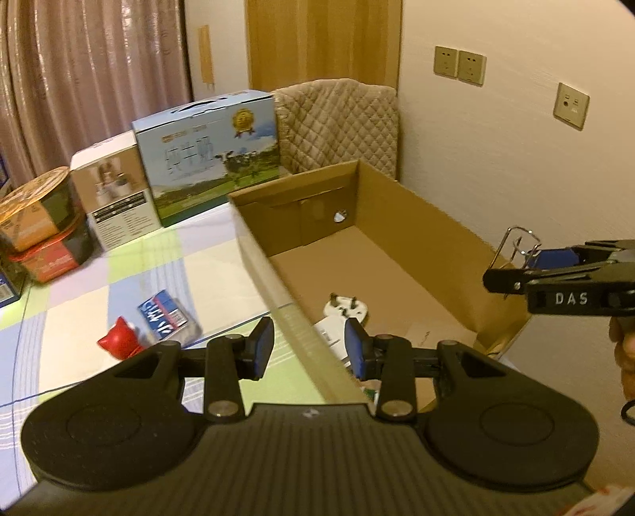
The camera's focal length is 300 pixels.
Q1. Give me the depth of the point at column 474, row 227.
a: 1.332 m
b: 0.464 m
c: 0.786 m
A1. c

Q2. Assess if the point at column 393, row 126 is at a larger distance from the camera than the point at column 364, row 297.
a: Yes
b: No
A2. a

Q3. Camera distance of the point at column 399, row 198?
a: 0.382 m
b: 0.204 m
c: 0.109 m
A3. a

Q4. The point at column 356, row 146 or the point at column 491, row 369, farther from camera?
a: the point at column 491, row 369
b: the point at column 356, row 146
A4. b

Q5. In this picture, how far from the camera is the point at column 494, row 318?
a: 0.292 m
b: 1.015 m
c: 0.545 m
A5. a

